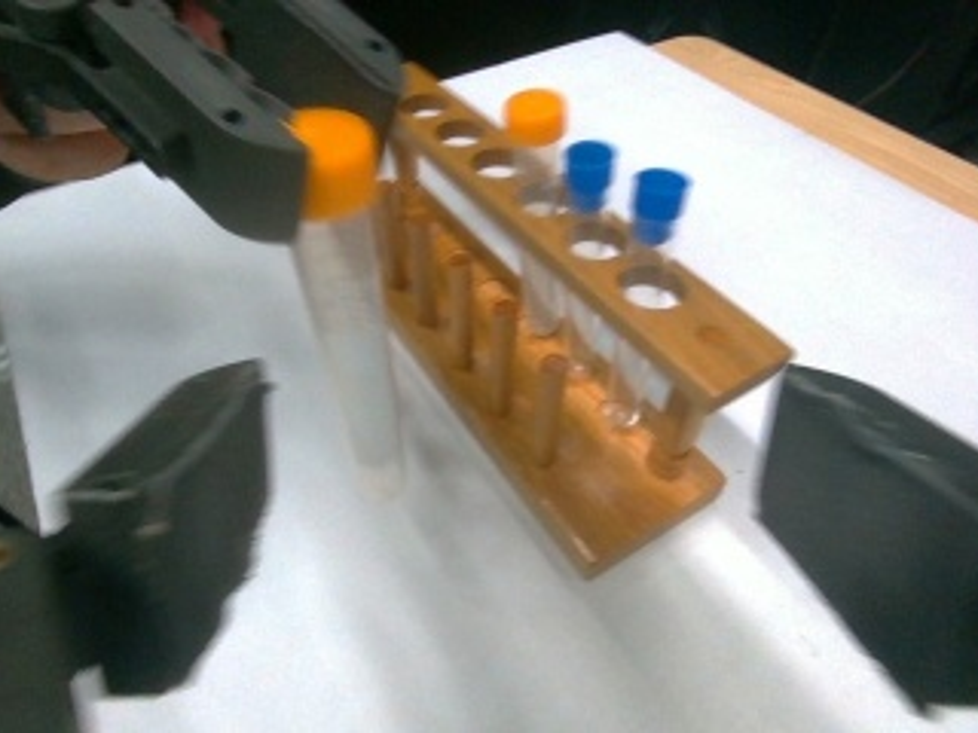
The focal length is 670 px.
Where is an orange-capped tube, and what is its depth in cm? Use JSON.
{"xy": [334, 251], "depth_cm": 12.1}
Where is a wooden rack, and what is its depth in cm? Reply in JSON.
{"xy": [612, 481], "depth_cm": 25.4}
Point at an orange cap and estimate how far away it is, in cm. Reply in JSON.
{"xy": [334, 132], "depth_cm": 11.2}
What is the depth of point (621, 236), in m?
0.243
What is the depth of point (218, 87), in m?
0.099
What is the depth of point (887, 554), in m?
0.070
